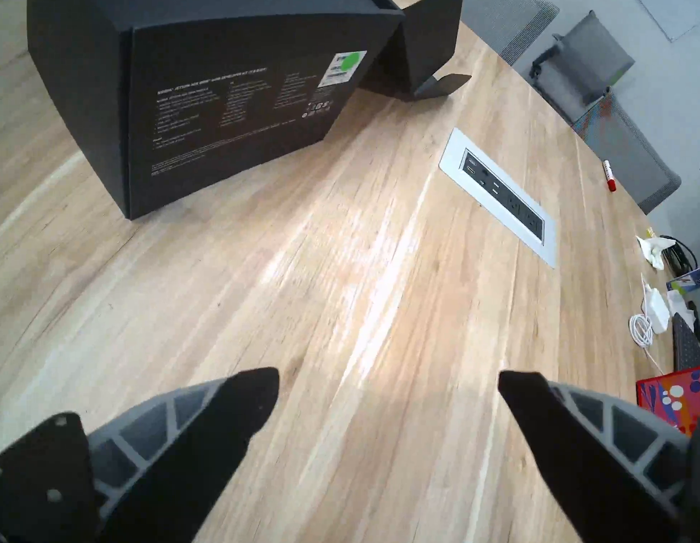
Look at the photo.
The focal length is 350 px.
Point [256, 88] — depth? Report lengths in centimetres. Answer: Roughly 21.8cm.
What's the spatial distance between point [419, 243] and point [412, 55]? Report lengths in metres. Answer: Roughly 0.196m.
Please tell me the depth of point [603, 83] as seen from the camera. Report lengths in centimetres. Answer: Roughly 187.1cm.
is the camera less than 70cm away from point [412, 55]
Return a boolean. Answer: True
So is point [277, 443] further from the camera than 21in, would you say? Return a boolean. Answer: False
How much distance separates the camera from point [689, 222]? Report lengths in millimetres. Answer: Roughly 1022mm.
